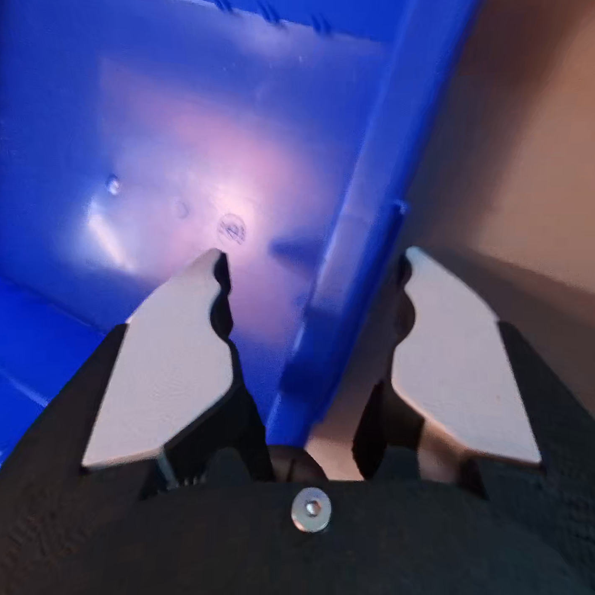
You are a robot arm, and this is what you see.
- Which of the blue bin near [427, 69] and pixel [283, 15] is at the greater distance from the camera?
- Pixel [283, 15]
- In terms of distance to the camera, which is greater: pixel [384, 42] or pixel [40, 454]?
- Pixel [384, 42]
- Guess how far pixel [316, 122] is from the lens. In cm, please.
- 13.5cm
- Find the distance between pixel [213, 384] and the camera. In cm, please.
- 7.5cm
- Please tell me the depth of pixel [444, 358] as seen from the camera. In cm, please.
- 7.8cm
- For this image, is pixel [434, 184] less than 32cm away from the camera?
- Yep
